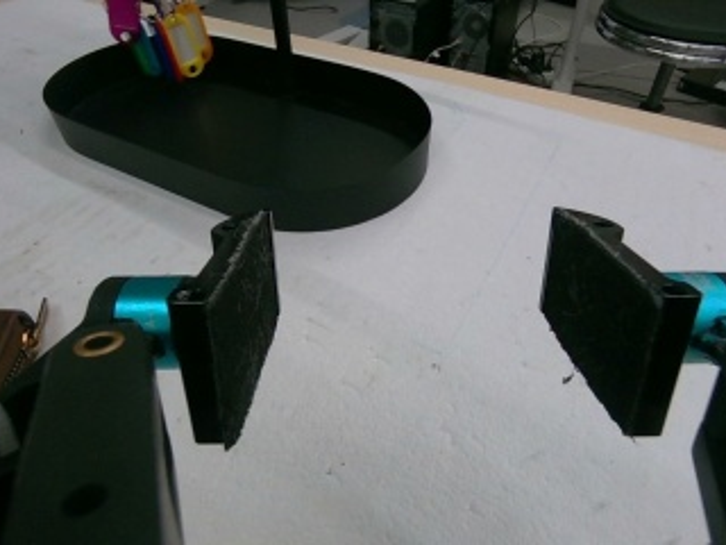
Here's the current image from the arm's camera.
The spot at column 518, row 441 appears at a camera distance of 19 cm.
Looking at the spot at column 307, row 32 and the spot at column 439, row 275, the one further back is the spot at column 307, row 32.
The camera is separated from the spot at column 434, row 514 by 17 cm.
The spot at column 579, row 405 lies at roughly 20 cm from the camera.
In this image, the depth of the spot at column 364, row 362 is roughly 22 cm.
From the lens, the spot at column 389, row 391 is about 21 cm away.
